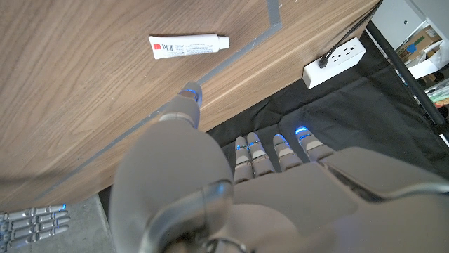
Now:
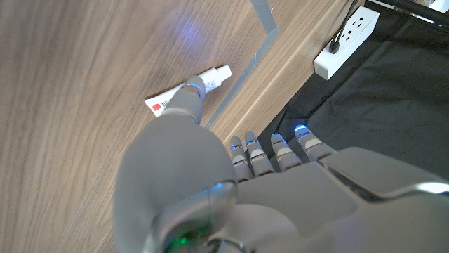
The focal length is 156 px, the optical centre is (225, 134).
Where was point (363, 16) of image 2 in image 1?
[354, 47]
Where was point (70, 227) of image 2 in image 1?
[45, 122]
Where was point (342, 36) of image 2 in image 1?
[332, 56]
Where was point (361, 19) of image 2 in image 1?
[352, 49]
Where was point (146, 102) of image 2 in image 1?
[150, 38]
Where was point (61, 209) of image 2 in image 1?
[43, 101]
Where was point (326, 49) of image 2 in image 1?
[316, 62]
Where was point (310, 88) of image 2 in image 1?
[295, 90]
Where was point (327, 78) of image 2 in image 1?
[309, 87]
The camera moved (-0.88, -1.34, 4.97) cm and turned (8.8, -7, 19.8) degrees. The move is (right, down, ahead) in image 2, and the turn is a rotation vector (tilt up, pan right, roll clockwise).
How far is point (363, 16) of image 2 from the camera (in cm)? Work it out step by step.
In image 1: (354, 47)
Lens distortion: small, but non-square pixels can throw off triangulation
Depth ≈ 35.9 cm
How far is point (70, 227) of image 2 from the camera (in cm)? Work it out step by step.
In image 1: (45, 122)
Lens distortion: small, but non-square pixels can throw off triangulation
Depth ≈ 27.2 cm
